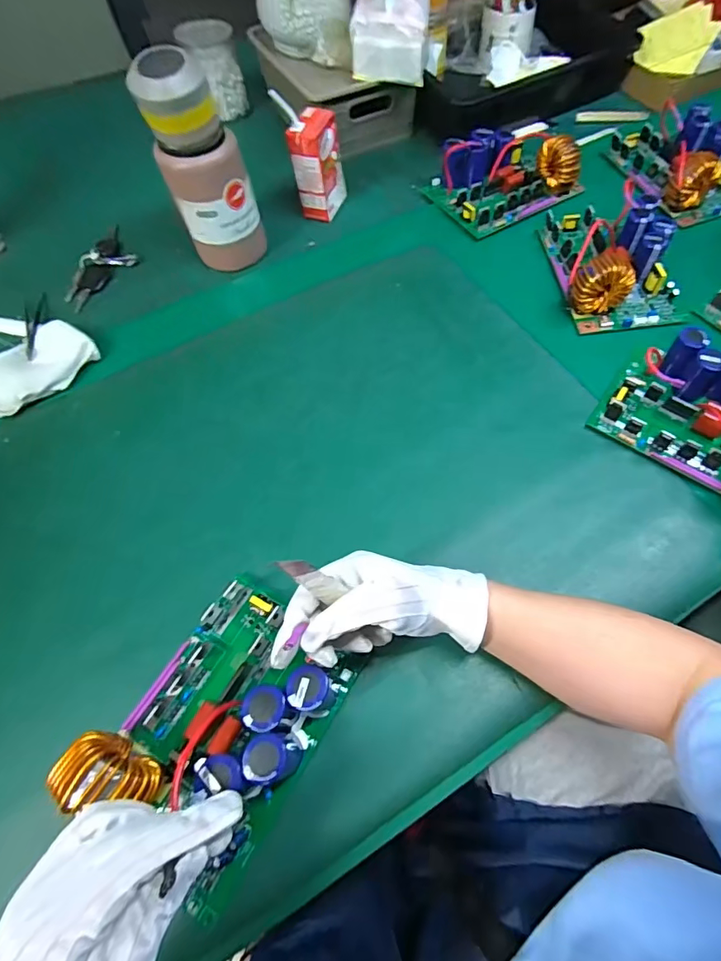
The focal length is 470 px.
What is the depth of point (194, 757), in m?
0.301
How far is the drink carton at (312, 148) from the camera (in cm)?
61.3
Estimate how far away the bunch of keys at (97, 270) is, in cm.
60.6
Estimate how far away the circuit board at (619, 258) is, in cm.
56.5
